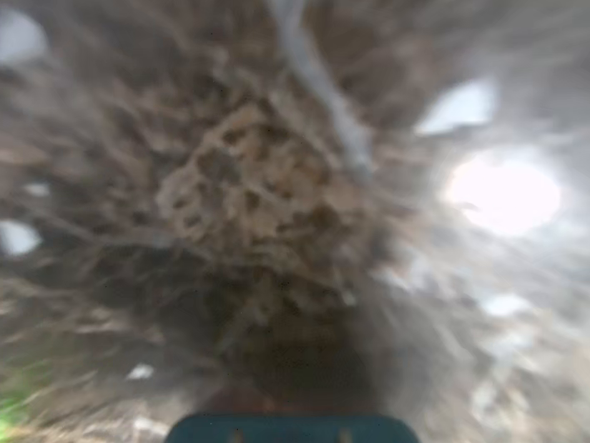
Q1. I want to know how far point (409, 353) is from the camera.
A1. About 78 mm

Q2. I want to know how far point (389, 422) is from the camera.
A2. About 70 mm

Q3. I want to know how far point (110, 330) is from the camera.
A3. About 79 mm

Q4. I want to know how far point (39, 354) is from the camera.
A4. About 85 mm

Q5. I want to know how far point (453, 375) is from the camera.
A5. About 81 mm

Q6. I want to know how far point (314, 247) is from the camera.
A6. About 65 mm

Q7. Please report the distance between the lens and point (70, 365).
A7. About 87 mm

